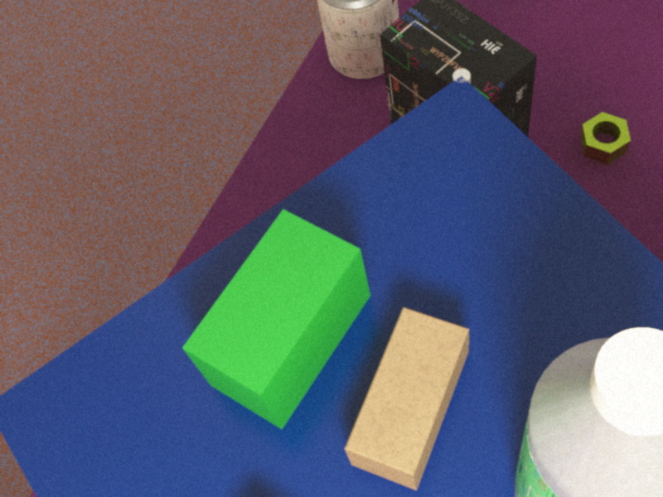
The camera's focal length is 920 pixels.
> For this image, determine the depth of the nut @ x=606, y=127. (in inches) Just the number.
33.1
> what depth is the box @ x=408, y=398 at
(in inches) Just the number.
16.4
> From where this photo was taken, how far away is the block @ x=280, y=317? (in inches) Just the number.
16.5
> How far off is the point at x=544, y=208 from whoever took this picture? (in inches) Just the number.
19.2
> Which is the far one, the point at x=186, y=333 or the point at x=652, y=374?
point at x=186, y=333
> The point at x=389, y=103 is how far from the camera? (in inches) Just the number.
31.5
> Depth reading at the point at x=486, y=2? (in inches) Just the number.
36.9
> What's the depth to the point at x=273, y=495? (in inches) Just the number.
17.1
